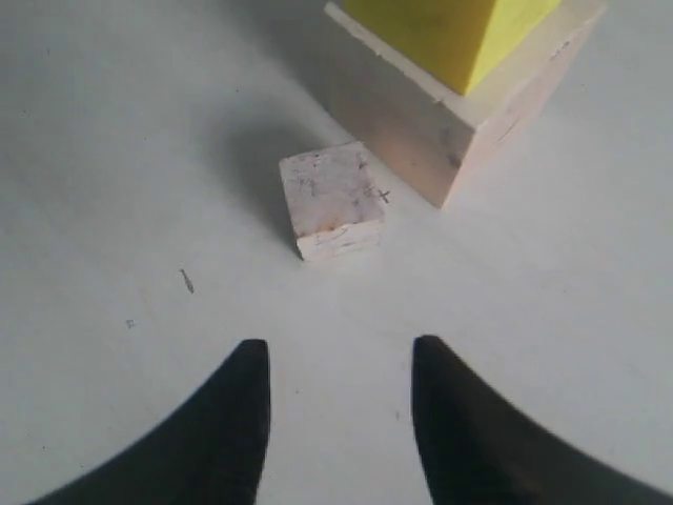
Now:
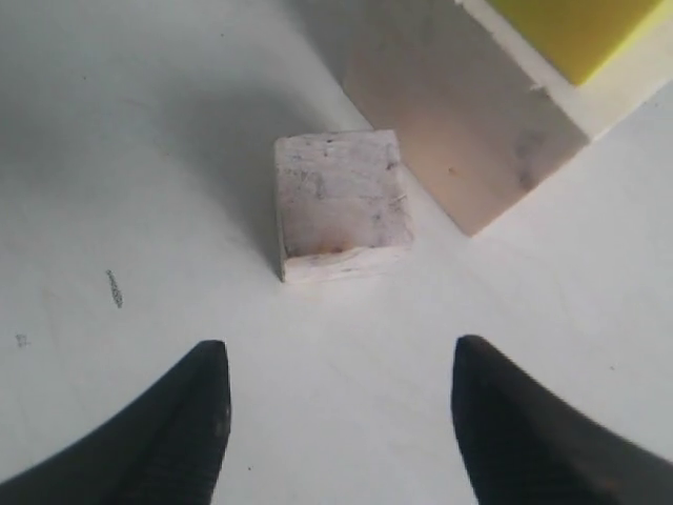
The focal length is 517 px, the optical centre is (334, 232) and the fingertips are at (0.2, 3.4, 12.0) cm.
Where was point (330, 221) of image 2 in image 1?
[323, 210]
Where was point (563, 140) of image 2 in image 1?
[462, 131]
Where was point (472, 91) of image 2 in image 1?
[404, 106]
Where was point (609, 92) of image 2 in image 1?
[488, 94]
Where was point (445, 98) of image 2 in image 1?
[391, 112]
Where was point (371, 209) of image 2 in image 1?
[351, 198]
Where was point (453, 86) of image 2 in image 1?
[393, 104]
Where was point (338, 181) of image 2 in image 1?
[325, 182]
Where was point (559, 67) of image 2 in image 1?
[449, 85]
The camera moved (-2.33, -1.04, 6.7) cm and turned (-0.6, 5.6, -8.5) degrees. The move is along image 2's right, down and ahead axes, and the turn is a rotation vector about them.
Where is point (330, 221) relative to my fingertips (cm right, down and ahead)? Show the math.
Match in image 1: (323, 210)
Lens distortion: small
With the camera's turn undone = (323, 210) rotated by (0.6, -5.6, 8.5) degrees = (276, 199)
Parallax in x = 276 - 330 = -54 px
Pixels from centre = 276 - 334 = -58 px
Depth = (focal length * move right - pixels from centre * move ahead) / parallax = (517 * (-2.33) - (-58) * 6.7) / (-54) = (-1204.61 - (-388.6)) / (-54) = -816.01 / (-54) = 15.1 cm
Right of the camera = (x - centre x) * depth / focal length = (330 - 334) * 15.1 / 517 = -0.1 cm
Down from the camera = (y - centre y) * depth / focal length = (221 - 232) * 15.1 / 517 = -0.3 cm
From the fingertips = (right, down, depth) - fingertips = (-0.1, -0.3, 15.1) - (0.2, 3.4, 12.0) = (-0.3, -3.7, 3.1) cm
Between the fingers? no
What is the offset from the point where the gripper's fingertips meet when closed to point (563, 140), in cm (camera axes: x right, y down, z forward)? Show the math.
Match in image 1: (462, 131)
Lens distortion: small
With the camera's turn undone = (462, 131) rotated by (0.6, -5.6, 8.5) degrees = (423, 143)
Parallax in x = 423 - 563 = -140 px
Pixels from centre = 423 - 334 = 89 px
Depth = (focal length * move right - pixels from centre * move ahead) / parallax = (517 * (-2.33) - 89 * 6.7) / (-140) = (-1204.61 - 596.3) / (-140) = -1800.91 / (-140) = 12.9 cm
Right of the camera = (x - centre x) * depth / focal length = (563 - 334) * 12.9 / 517 = 5.7 cm
Down from the camera = (y - centre y) * depth / focal length = (140 - 232) * 12.9 / 517 = -2.3 cm
From the fingertips = (right, down, depth) - fingertips = (5.7, -2.3, 12.9) - (0.2, 3.4, 12.0) = (5.5, -5.7, 0.9) cm
Between the fingers? no
